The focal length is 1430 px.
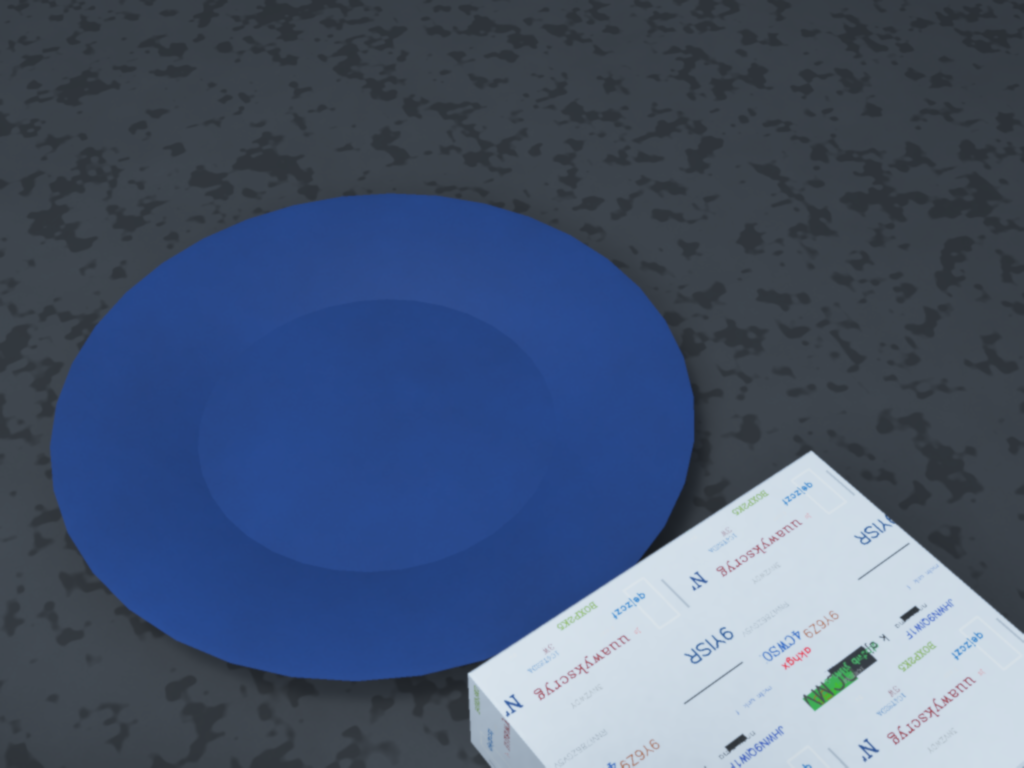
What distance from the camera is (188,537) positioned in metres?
0.429

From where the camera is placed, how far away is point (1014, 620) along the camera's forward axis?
421 mm

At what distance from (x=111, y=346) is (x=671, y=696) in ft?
0.747

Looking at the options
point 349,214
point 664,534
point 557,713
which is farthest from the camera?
point 349,214

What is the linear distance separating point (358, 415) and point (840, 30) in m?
0.297

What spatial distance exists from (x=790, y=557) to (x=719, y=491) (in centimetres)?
6.5

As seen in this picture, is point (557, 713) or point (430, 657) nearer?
point (557, 713)

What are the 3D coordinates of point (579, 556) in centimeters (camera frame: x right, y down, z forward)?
(2.0, 5.1, 42.0)

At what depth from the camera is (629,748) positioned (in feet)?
1.154

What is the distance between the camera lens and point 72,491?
43.4 cm

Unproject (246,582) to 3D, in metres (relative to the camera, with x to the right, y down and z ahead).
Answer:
(-0.078, 0.058, 0.418)

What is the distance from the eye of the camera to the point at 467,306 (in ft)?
1.647

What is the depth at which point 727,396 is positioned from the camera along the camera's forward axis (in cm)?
48.0

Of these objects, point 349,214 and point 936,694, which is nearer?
point 936,694

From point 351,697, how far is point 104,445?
117 millimetres

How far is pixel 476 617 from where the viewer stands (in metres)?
0.406

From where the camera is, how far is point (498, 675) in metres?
0.366
